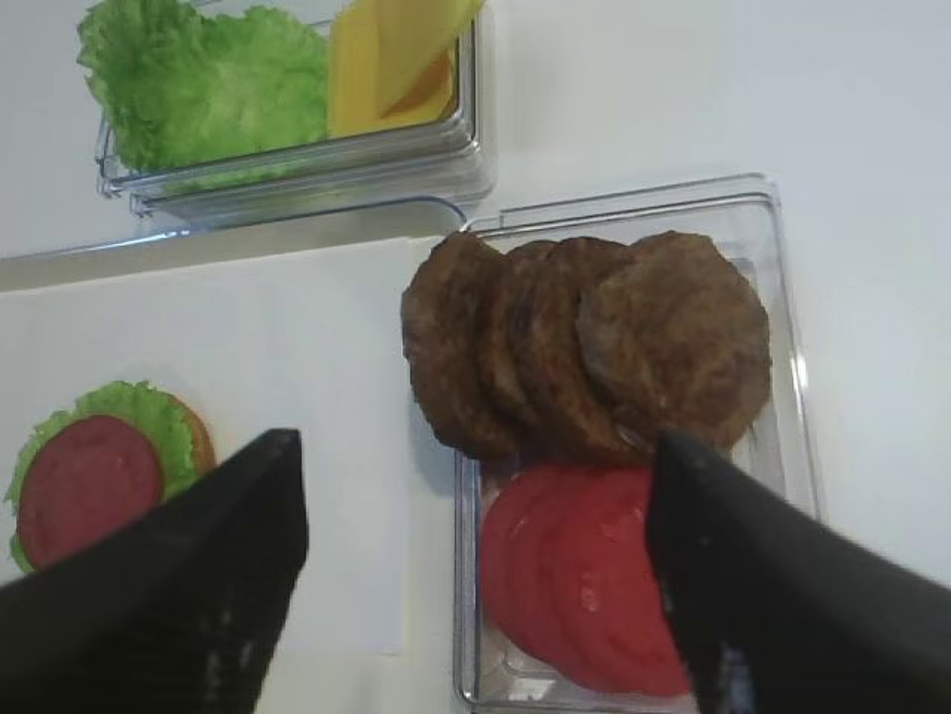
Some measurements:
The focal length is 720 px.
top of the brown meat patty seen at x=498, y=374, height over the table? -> 67 mm
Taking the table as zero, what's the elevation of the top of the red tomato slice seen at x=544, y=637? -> 35 mm
